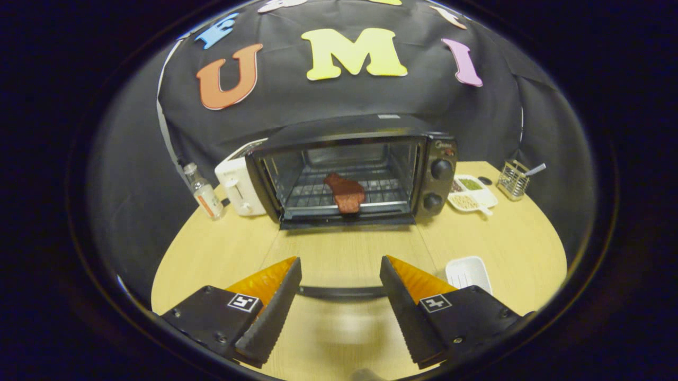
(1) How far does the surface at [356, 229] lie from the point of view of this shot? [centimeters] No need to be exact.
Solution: 32 centimeters
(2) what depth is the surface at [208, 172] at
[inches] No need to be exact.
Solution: 22 inches
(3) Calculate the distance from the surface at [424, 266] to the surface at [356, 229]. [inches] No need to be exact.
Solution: 6 inches
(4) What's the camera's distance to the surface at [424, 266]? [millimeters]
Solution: 226 millimeters
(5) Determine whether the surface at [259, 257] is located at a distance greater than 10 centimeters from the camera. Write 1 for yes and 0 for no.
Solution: 1
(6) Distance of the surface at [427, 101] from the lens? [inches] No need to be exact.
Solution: 18 inches
